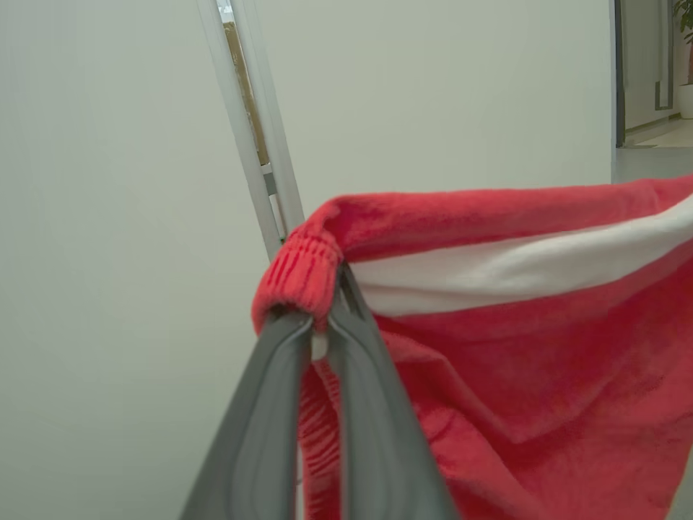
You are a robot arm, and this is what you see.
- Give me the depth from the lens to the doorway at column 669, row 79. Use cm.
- Around 382.1 cm.
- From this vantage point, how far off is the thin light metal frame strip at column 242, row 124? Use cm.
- Around 57.1 cm.
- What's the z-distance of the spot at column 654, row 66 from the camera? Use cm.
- Around 372.9 cm.
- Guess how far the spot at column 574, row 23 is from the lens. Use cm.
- Around 86.4 cm.
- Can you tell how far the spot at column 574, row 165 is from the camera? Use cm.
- Around 97.0 cm.
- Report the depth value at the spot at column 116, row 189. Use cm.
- Around 50.8 cm.
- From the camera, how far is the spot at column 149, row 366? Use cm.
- Around 59.2 cm.
